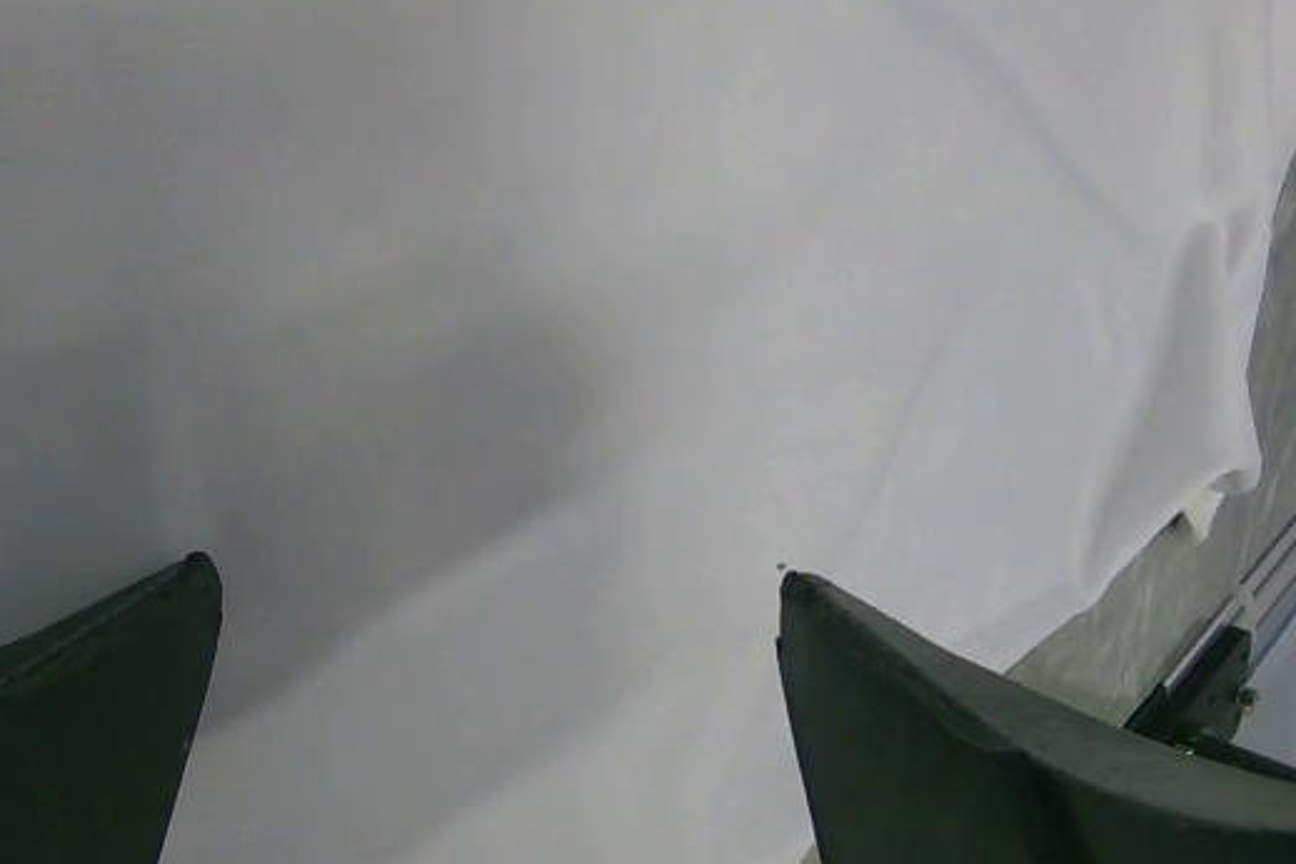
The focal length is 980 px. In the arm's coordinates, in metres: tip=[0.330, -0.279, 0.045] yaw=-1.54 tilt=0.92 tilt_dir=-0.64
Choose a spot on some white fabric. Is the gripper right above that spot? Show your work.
White fabric: at (505, 255)
Spot straight below the gripper: (387, 542)
Offset right in the picture ≈ 0.024 m
Offset up in the picture ≈ 0.050 m
Picture right, in the arm's axes = (cos(yaw), sin(yaw)) = (cos(-1.54), sin(-1.54)) = (0.031, -1.000)
Picture up, in the arm's axes = (-sin(yaw), cos(yaw)) = (1.000, 0.031)
Move = offset right × picture right + offset up × picture up = 0.024 × (0.031, -1.000) + 0.050 × (1.000, 0.031) = (0.051, -0.022) m
Target = tip + move = (0.330, -0.279) + (0.051, -0.022) = (0.381, -0.301) m
Length of the move = √(0.051² + (-0.022)²) = 0.056 m
Lined up (within 0.02 m)? 0.056 ≥ 0.02, so no
